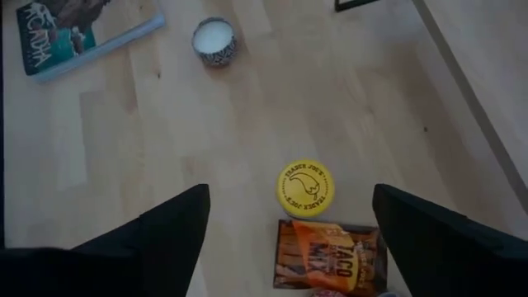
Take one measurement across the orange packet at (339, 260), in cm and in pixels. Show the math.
Real size ≈ 12.5 cm
Edges: (276, 255), (387, 264)
Apparent size = √((387 − 276)² + (264 − 255)²) = 111 px
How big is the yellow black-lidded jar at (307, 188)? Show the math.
Real size ≈ 4.7 cm
Edges: (276, 188), (334, 188)
Apparent size = 334 − 276 = 58 px
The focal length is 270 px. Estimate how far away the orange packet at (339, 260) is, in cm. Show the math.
Distance = focal length × real size ÷ apparent size = 270 × 12.5 ÷ 111 = 30.4 cm
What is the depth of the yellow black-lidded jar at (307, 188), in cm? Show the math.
Distance = focal length × real size ÷ apparent size = 270 × 4.7 ÷ 58 = 21.9 cm
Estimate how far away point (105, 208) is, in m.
0.34
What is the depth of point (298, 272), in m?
0.28
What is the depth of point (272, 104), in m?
0.36
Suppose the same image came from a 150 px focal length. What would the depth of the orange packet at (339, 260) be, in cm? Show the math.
Distance = focal length × real size ÷ apparent size = 150 × 12.5 ÷ 111 = 16.9 cm
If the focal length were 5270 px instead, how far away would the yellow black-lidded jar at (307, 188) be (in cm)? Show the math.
Distance = focal length × real size ÷ apparent size = 5270 × 4.7 ÷ 58 = 427.1 cm
